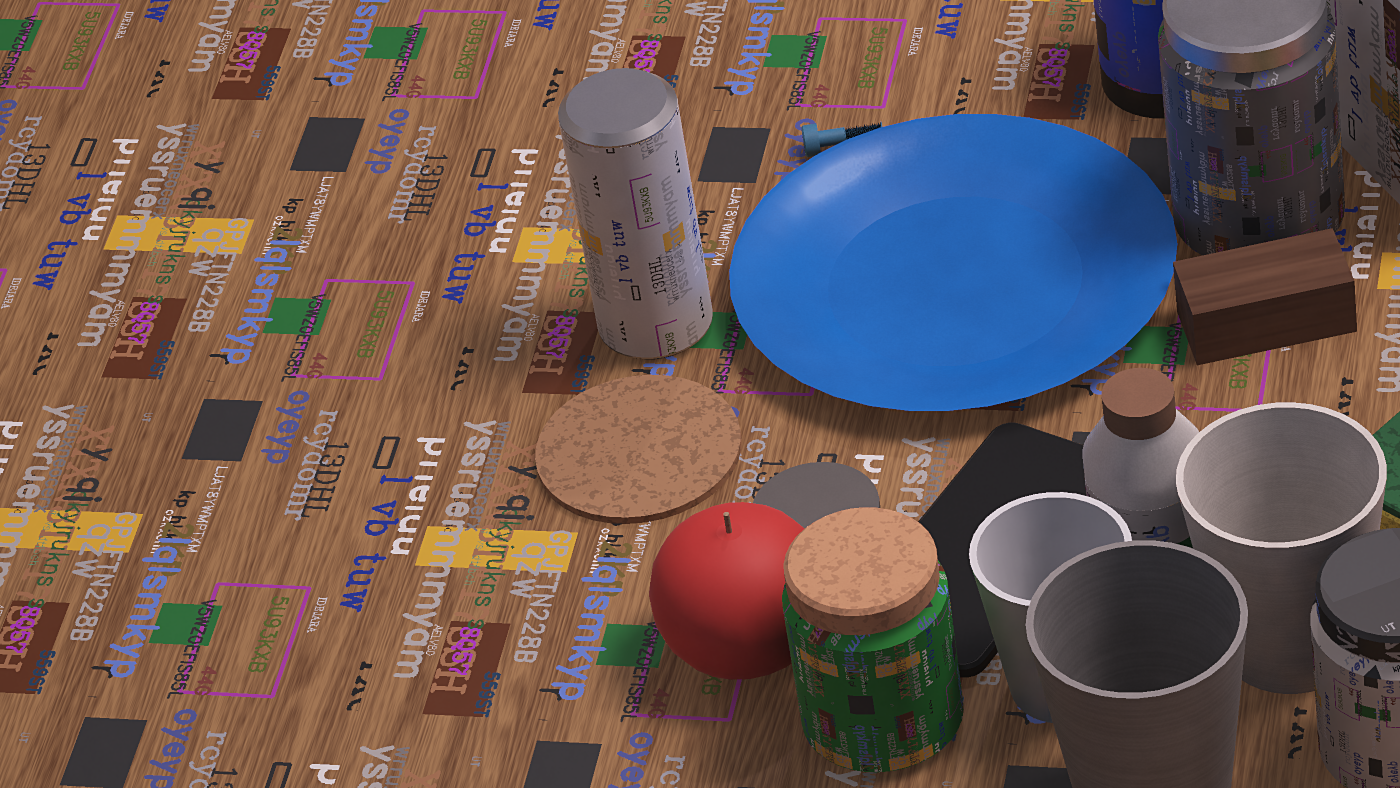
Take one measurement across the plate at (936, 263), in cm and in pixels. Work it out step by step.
Actual size ≈ 20.3 cm
Opposite edges: (730, 289), (1175, 235)
Apparent size = √((1175 − 730)² + (289 − 235)²) = 448 px
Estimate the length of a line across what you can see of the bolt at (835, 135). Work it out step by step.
Actual size ≈ 3.4 cm
Opposite edges: (803, 141), (874, 129)
Apparent size = √((874 − 803)² + (141 − 129)²) = 72 px
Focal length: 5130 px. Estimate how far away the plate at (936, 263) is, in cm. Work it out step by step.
Distance from the camera = focal length × actual size ÷ apparent size = 5130 × 20.3 ÷ 448 = 232.5 cm
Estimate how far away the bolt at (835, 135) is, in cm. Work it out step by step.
Distance from the camera = focal length × actual size ÷ apparent size = 5130 × 3.4 ÷ 72 = 242.2 cm
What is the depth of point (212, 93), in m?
2.515
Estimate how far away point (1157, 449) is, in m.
2.115
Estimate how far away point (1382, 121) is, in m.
2.323
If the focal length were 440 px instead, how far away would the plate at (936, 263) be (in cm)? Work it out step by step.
Distance from the camera = focal length × actual size ÷ apparent size = 440 × 20.3 ÷ 448 = 19.9 cm
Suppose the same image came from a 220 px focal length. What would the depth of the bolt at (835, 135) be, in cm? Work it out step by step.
Distance from the camera = focal length × actual size ÷ apparent size = 220 × 3.4 ÷ 72 = 10.4 cm
